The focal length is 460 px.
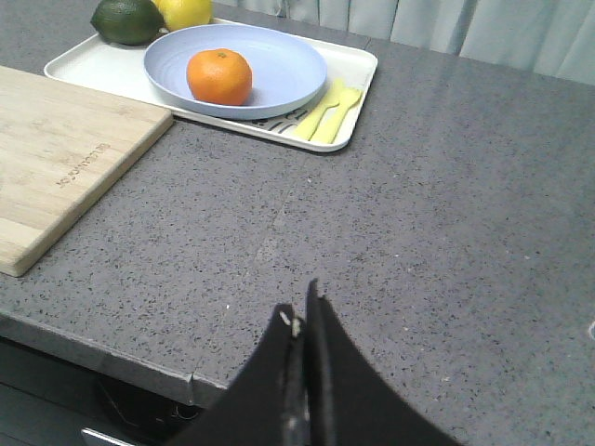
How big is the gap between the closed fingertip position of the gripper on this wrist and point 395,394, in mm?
45

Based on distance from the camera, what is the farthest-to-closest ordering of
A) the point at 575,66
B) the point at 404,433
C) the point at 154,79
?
the point at 575,66 > the point at 154,79 > the point at 404,433

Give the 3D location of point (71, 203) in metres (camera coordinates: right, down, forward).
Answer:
(-0.190, -0.008, 0.391)

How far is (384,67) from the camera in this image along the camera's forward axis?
2.206ft

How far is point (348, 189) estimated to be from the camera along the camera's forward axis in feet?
1.504

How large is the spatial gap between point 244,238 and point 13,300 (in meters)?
0.176

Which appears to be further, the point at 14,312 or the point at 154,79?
the point at 154,79

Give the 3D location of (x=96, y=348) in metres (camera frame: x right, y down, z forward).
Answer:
(-0.135, 0.093, 0.313)

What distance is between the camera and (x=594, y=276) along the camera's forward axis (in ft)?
1.327

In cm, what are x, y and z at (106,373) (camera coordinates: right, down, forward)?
(-13.3, 11.4, 32.7)

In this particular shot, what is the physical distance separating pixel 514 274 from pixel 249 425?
38.5 cm

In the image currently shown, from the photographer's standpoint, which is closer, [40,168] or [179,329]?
[179,329]

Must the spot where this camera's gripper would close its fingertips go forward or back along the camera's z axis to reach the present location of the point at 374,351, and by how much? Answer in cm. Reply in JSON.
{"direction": "forward", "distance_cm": 21.2}

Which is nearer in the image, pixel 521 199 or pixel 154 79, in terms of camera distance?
pixel 521 199

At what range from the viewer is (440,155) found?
0.520m

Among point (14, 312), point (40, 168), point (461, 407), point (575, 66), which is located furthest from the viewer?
point (575, 66)

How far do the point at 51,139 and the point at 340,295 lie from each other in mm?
320

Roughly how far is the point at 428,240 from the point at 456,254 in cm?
2.7

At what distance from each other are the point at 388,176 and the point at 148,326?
0.281 meters

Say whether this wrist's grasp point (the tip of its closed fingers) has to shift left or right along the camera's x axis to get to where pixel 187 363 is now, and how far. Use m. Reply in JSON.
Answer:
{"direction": "left", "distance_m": 0.075}

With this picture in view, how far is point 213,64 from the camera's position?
0.495m

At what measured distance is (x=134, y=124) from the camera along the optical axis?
48.2 cm

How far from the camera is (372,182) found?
1.543 feet

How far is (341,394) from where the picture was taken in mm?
74

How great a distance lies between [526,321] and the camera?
1.184ft

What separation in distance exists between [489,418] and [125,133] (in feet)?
1.329

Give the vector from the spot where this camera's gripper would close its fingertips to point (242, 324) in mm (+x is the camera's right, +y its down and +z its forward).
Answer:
(-41, 50, 217)
